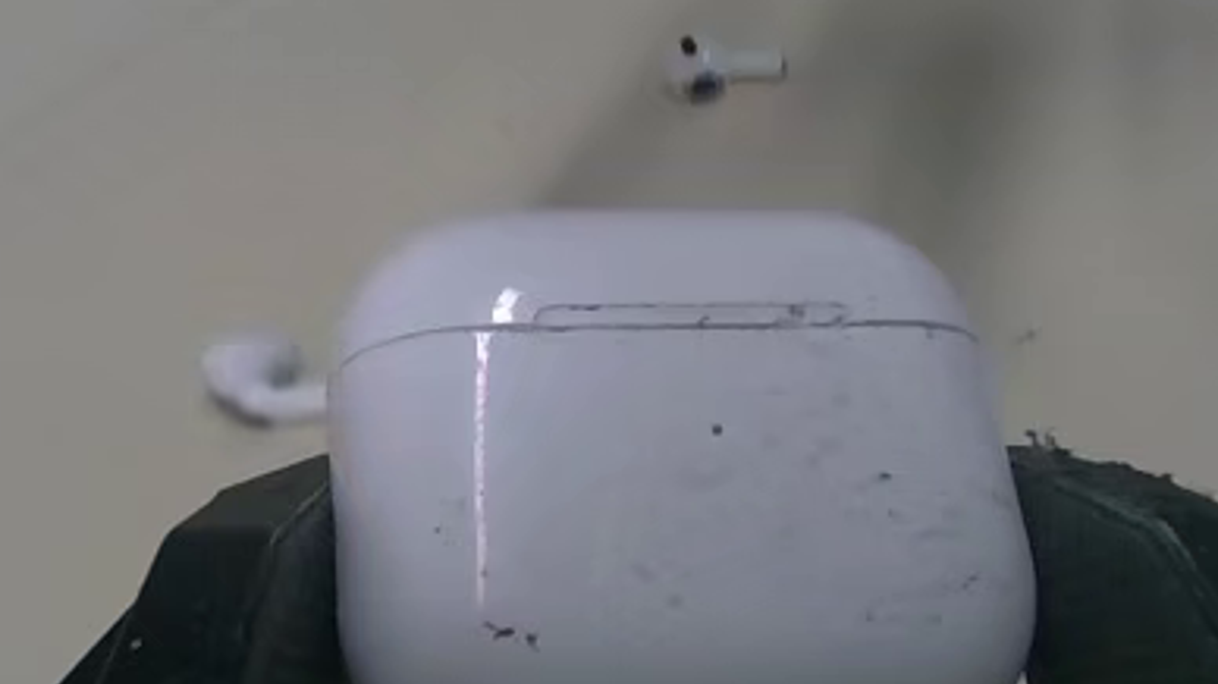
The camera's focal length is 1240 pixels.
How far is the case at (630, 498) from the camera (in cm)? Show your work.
Actual size ≈ 4.7 cm
Opposite edges: (336, 514), (1010, 479)
Size in pixels = √((1010 - 336)² + (514 - 479)²) = 675 px
Distance from the camera = focal length · actual size / size in pixels = 1240 · 4.7 / 675 = 8.6 cm
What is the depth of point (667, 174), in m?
0.244
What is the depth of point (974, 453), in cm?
8.6
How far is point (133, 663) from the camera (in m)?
0.068
